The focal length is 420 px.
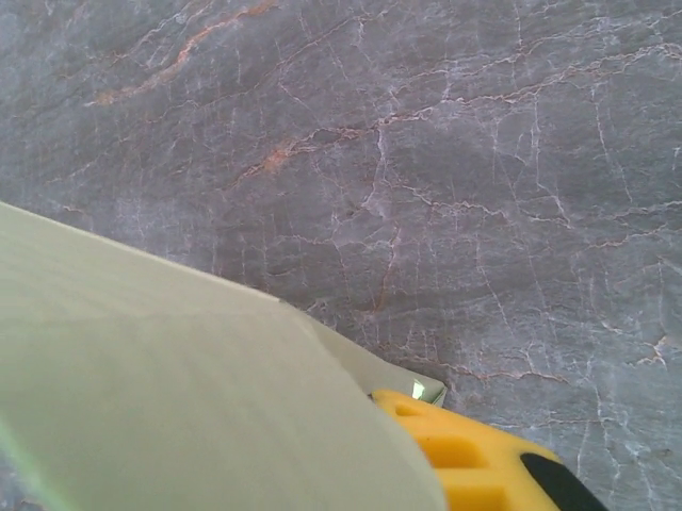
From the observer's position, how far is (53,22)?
1.128 ft

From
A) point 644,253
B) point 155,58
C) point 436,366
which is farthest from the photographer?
point 155,58

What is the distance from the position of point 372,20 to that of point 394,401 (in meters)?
0.202

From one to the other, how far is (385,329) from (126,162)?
0.703ft

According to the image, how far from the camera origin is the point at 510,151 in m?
0.180

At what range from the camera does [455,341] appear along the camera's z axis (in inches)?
7.05

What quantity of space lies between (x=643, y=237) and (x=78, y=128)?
1.183 feet

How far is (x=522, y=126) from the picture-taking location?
17.9cm

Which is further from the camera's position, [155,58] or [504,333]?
[155,58]

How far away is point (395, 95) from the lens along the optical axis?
206 mm

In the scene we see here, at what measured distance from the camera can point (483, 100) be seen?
188 millimetres

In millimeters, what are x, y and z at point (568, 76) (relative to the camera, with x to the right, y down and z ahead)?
(94, -74, 174)

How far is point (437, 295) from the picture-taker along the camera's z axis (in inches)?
7.28

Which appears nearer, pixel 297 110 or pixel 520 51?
pixel 520 51

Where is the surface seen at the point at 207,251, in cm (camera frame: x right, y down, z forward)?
(-8.1, 0.0, 24.3)

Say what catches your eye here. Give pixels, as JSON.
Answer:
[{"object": "cardboard", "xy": [160, 405]}]

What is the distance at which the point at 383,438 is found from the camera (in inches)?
2.64

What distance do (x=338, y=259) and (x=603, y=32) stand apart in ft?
0.491
